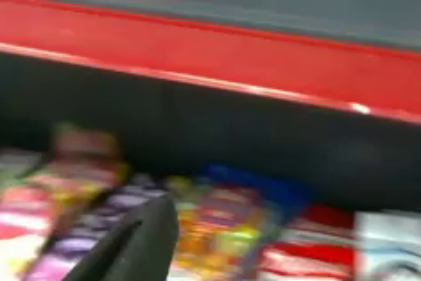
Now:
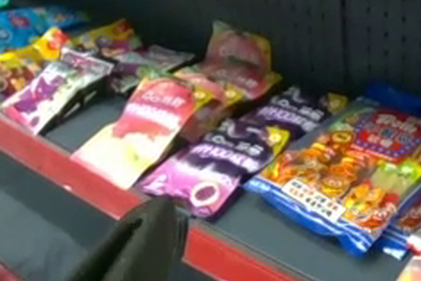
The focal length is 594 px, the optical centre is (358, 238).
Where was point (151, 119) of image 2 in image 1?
[18, 224]
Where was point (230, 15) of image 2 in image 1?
[69, 113]
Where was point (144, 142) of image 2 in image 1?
[15, 245]
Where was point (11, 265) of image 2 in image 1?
out of view
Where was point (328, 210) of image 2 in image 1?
[186, 279]
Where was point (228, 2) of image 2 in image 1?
[65, 104]
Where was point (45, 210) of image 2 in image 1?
out of view
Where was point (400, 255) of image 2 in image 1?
out of view
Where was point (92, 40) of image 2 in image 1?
out of view
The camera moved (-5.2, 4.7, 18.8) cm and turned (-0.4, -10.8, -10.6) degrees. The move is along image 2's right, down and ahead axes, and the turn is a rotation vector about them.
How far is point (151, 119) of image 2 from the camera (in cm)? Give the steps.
Match in image 1: (18, 224)
Lens distortion: small
Without the rotation = (18, 224) rotated by (0.4, 10.8, 10.6) degrees = (161, 174)
Parallax in y = 174 - 119 = 55 px
Pixels from centre = 174 - 238 = -64 px
Depth = (focal length * move down - pixels from centre * move ahead) / parallax = (594 * 4.7 - (-64) * 18.8) / 55 = (2791.8 - (-1203.2)) / 55 = 3995 / 55 = 72.6 cm
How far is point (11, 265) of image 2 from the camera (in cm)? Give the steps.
Match in image 1: out of view, so can't triangulate
Depth by eye ≈ 114.4 cm
